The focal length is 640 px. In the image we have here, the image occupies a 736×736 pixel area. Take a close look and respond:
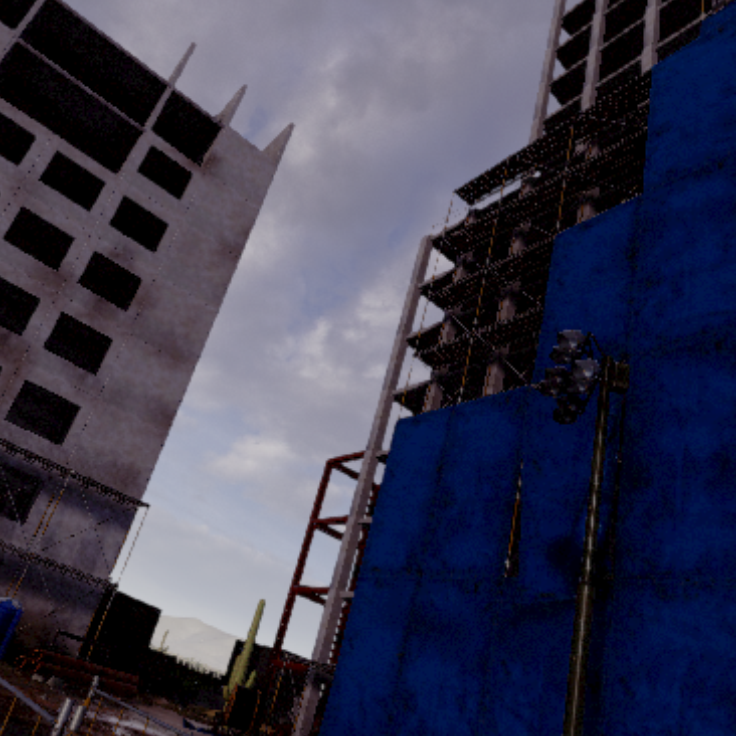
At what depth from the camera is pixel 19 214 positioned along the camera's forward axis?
3213cm

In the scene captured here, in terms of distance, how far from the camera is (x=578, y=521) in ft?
71.2

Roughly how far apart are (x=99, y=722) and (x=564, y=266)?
81.5 ft

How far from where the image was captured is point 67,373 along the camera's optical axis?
1183 inches

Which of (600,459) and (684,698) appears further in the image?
(684,698)

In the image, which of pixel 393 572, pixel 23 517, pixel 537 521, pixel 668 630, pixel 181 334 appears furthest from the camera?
pixel 181 334

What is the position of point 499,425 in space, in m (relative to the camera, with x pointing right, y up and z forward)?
(5.25, -2.43, 27.40)

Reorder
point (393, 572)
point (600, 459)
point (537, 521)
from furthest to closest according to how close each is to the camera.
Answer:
point (393, 572) > point (537, 521) > point (600, 459)

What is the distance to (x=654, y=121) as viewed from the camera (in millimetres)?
30114

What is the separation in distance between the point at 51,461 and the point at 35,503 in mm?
2479

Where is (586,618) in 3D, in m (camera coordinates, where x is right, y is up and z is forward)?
(4.35, -5.13, 13.58)

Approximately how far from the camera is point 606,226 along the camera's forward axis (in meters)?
28.9

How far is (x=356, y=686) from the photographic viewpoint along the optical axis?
83.9 feet

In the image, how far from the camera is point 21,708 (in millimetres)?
13927

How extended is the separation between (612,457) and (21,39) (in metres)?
35.1

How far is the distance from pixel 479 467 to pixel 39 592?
20.1 m

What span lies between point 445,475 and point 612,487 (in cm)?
780

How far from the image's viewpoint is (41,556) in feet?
84.1

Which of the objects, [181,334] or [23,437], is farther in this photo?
[181,334]

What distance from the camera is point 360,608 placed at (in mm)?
27783

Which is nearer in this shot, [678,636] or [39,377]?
[678,636]

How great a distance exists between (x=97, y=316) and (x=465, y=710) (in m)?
24.5

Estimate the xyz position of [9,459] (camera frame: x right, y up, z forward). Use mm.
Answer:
(-16413, -4185, 27287)
